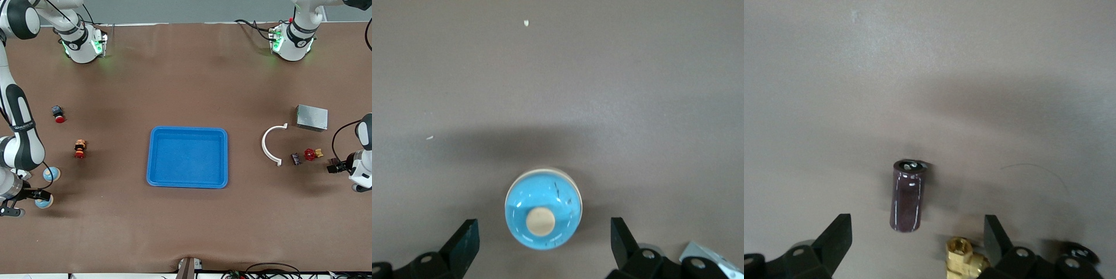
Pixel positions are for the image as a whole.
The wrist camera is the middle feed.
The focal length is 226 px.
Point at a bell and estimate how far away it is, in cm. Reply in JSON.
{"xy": [544, 208], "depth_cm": 15.9}
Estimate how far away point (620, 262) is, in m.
0.13
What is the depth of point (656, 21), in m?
0.19
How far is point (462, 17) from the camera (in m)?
0.19
